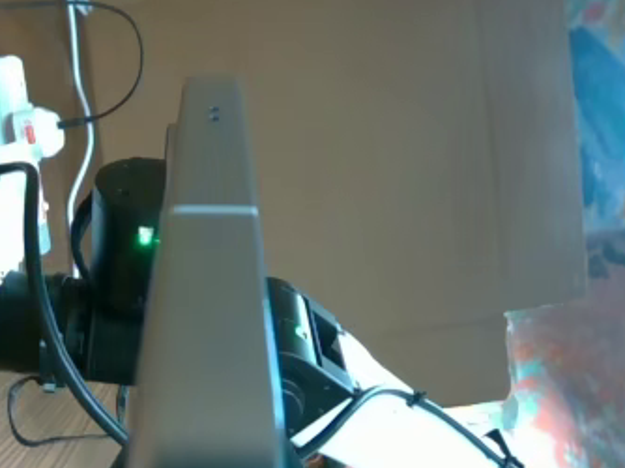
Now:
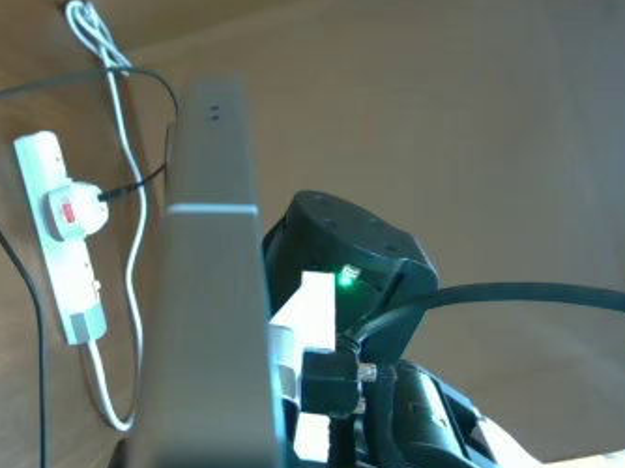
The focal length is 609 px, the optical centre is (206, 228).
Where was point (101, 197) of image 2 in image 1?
[60, 125]
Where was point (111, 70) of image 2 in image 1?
[72, 5]
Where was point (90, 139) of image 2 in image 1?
[48, 68]
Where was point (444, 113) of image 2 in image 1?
[373, 93]
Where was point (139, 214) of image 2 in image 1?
[86, 146]
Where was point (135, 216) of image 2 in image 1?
[83, 147]
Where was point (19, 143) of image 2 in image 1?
out of view
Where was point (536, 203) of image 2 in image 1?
[439, 184]
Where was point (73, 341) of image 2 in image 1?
hidden
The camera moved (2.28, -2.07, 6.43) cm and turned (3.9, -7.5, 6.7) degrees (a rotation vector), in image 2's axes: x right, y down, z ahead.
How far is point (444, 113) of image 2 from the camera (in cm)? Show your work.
In image 1: (373, 93)
Lens distortion: small
With the camera's turn undone = (373, 93) rotated by (-3.9, 7.5, -6.7) degrees = (444, 107)
Shift in y = 107 - 113 = -6 px, too small to triangulate
Estimated depth ~ 89.3 cm
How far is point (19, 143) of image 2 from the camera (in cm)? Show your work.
In image 1: out of view, so can't triangulate
Estimated depth ~ 55.6 cm
